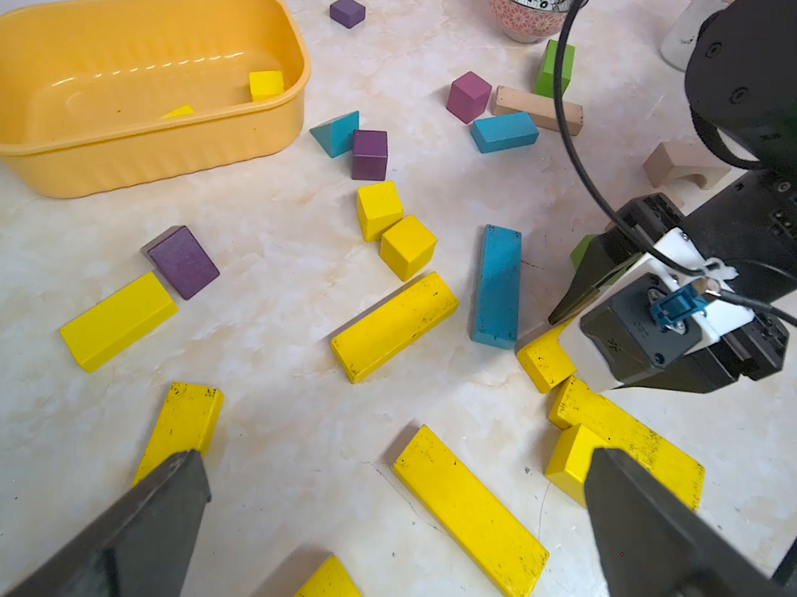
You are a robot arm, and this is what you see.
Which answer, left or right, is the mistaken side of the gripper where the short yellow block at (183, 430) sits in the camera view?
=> Right
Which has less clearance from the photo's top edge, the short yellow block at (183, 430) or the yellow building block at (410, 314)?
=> The yellow building block
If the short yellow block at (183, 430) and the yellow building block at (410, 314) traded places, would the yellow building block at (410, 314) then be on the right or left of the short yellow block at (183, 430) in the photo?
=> Left
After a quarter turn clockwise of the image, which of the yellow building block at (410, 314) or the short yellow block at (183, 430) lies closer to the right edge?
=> The yellow building block
